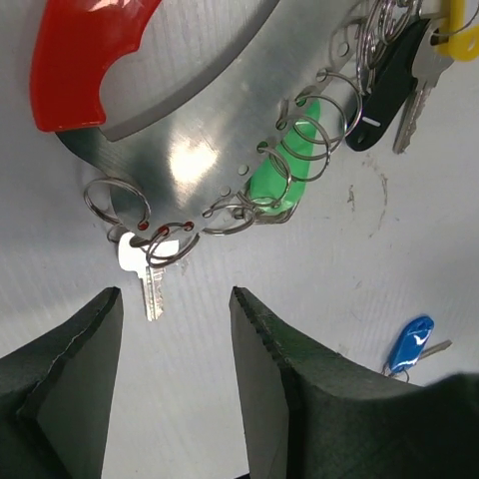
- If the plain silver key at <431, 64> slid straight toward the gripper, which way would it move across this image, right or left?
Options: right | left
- left
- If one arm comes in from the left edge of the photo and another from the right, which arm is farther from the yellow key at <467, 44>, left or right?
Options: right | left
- left
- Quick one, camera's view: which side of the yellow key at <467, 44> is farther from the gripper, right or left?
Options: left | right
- right
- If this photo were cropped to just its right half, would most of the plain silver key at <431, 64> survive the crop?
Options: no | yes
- yes
